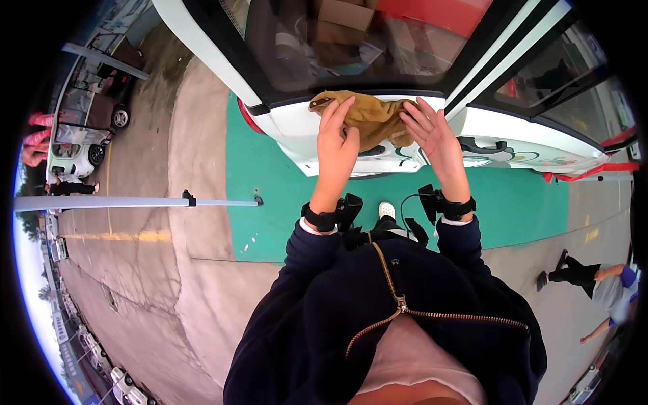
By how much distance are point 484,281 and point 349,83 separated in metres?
0.40

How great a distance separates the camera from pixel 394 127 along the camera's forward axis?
39.2 cm

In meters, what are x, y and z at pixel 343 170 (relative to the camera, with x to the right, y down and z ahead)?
(0.018, -0.068, 0.302)

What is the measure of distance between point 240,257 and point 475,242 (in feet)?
5.40

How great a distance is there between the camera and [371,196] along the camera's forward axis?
1348 mm

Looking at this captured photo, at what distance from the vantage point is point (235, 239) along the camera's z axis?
5.137 feet

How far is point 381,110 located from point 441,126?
0.340 feet

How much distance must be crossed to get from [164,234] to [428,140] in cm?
246.6

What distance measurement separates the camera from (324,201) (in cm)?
32.6

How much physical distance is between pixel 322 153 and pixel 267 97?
16.9 cm

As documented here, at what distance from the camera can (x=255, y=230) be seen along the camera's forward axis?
1.55 meters

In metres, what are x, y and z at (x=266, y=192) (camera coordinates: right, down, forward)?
(-0.477, -0.184, 1.483)

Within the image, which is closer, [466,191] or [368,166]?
[466,191]

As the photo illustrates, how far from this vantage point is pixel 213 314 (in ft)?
5.53

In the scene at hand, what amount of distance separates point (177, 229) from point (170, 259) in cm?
39.1

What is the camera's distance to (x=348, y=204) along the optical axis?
0.36m

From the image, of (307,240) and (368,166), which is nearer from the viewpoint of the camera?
(307,240)

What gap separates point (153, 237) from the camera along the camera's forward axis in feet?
5.79

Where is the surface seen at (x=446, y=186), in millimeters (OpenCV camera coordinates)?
(200, -53, 317)

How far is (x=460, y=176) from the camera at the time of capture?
286 mm
